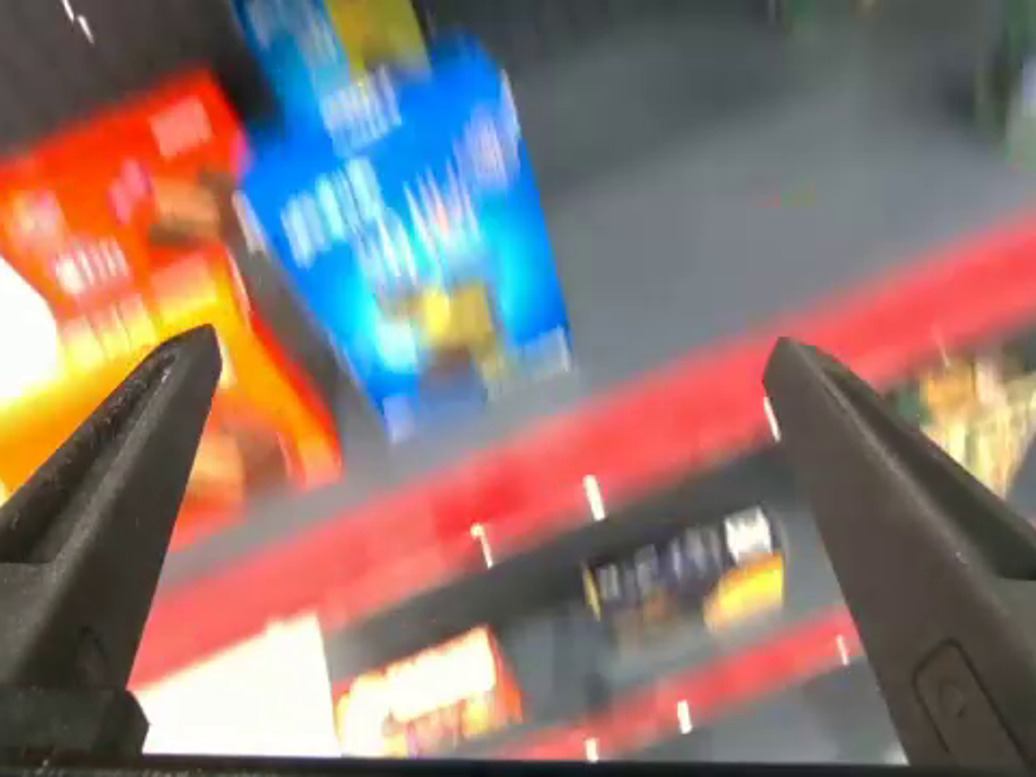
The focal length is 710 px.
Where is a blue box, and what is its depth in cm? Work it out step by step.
Pixel: (389, 186)
Opposite edges: (300, 293), (535, 191)
Size in the image = √((535 - 300)² + (293 - 191)²) = 256 px
Actual size ≈ 8.8 cm
Distance from the camera = focal length · actual size / size in the image = 710 · 8.8 / 256 = 24.4 cm
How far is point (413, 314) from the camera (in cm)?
26.5
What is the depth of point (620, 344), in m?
0.317
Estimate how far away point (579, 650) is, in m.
0.664
